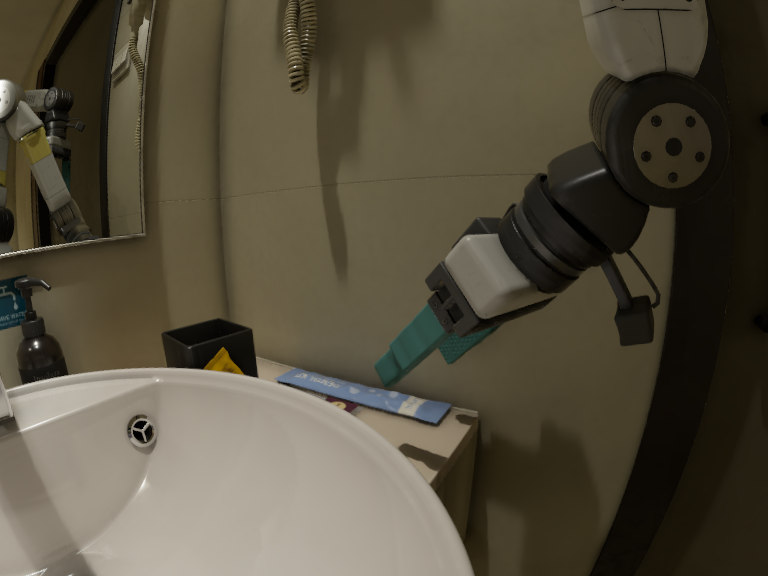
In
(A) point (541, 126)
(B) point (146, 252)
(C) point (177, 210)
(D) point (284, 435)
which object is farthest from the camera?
(C) point (177, 210)

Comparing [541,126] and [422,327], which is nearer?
[422,327]

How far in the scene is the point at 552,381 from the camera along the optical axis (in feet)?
1.192

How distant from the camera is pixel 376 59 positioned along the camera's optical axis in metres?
0.396

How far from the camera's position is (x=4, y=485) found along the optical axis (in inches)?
6.98

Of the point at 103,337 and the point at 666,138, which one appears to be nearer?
the point at 666,138

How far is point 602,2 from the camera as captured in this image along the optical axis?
12.4 centimetres

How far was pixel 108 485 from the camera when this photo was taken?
260 millimetres

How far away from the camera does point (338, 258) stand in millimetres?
474

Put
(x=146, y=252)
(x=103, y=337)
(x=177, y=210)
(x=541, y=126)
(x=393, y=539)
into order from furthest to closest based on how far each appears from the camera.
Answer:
(x=177, y=210) → (x=146, y=252) → (x=103, y=337) → (x=541, y=126) → (x=393, y=539)

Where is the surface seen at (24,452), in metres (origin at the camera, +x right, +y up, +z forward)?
(-0.299, -0.137, 0.203)

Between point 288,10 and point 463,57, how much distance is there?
8.69 inches

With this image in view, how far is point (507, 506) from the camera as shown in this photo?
1.354 ft

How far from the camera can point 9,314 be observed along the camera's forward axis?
0.305m

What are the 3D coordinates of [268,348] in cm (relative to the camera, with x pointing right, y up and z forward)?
(-17.8, -9.3, 57.7)

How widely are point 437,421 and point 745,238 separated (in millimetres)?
396

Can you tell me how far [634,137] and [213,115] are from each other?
59.2 cm

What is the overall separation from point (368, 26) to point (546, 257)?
1.191 feet

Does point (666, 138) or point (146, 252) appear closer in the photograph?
point (666, 138)

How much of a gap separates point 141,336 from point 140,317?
1.08 inches

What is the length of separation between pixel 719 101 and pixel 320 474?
460 mm

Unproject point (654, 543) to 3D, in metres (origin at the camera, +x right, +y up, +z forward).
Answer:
(0.386, -0.365, 0.373)

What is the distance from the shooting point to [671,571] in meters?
0.357
